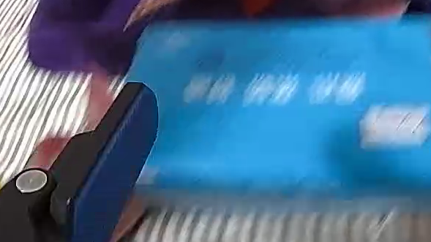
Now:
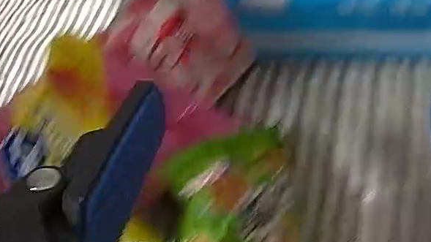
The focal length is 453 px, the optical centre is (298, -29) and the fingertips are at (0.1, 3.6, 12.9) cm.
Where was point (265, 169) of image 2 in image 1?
out of view
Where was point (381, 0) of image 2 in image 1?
[240, 183]
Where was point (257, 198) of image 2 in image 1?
out of view
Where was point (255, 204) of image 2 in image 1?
out of view
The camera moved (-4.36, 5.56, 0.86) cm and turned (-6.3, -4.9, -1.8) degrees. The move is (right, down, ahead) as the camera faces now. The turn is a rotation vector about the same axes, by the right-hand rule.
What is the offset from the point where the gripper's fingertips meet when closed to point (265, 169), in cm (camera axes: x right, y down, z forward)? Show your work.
In image 1: out of view, so can't triangulate
Depth ~ 15.2 cm
Right of the camera ~ -1.2 cm
Down from the camera ~ 7.2 cm
From the fingertips = (right, down, depth) - fingertips = (-1.2, 7.2, 15.2) - (0.1, 3.6, 12.9) = (-1.3, 3.6, 2.3) cm
Would closing now pinch that exact spot? no
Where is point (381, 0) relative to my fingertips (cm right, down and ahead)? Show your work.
In image 1: (240, 183)
Lens distortion: too large to triangulate
Depth ~ 17.1 cm
Right of the camera = (x - centre x) * depth / focal length = (381 - 298) * 17.1 / 453 = 3.1 cm
Down from the camera = (y - centre y) * depth / focal length = (0 - (-29)) * 17.1 / 453 = 1.1 cm
From the fingertips = (right, down, depth) - fingertips = (3.1, 1.1, 17.1) - (0.1, 3.6, 12.9) = (3.0, -2.5, 4.2) cm
Would closing now pinch that exact spot? no
